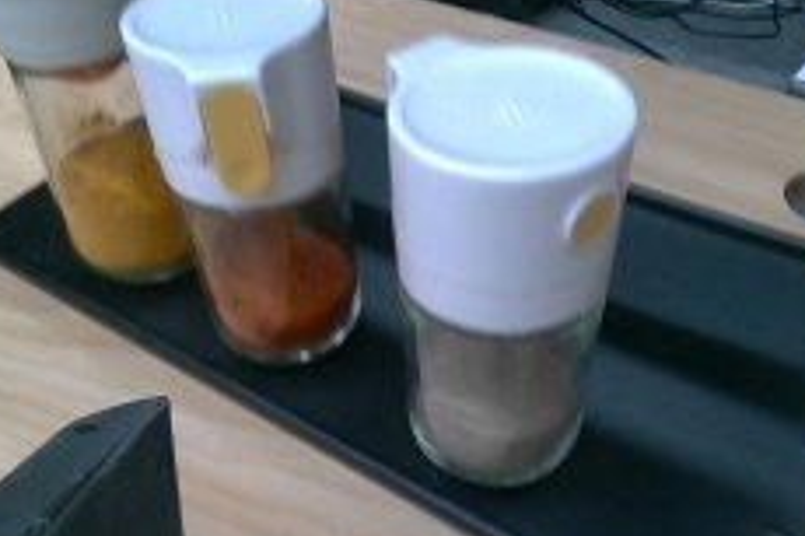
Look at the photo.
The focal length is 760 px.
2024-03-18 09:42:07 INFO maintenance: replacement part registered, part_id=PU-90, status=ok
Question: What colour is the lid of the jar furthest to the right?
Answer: White

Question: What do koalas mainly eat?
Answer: Eucalyptus leaves

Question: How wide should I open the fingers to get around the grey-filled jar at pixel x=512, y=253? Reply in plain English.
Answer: From the image, the width of the grey-filled jar at pixel x=512, y=253 is estimated at 5.6 cm.

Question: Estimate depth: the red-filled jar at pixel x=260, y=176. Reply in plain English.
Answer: Looking through the camera, the red-filled jar at pixel x=260, y=176 is about 21.7 cm away.

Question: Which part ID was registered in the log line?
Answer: The part ID registered in the log line is PU-90.

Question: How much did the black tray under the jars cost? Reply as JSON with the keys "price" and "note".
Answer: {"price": null, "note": "The photo doesn't show what the tray cost, so I can't tell."}

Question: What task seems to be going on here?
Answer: Possibly picking up or arranging jars

